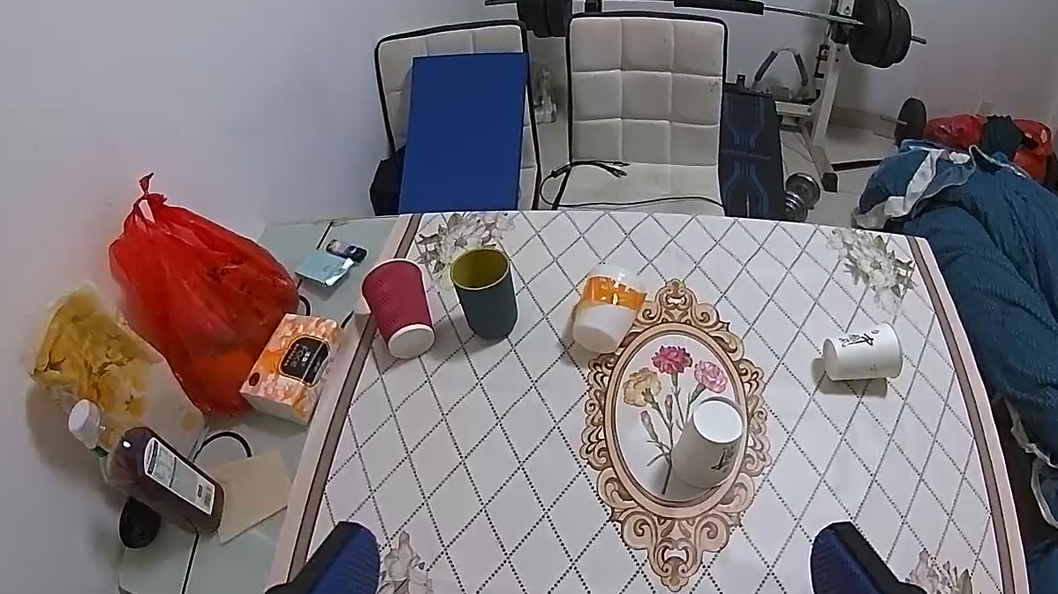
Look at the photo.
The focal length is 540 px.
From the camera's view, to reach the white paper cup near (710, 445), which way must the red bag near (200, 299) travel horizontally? right
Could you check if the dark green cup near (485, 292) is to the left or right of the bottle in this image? right
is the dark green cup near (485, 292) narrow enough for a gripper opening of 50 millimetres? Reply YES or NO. NO
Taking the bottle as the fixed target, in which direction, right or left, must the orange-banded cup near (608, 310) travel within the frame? left
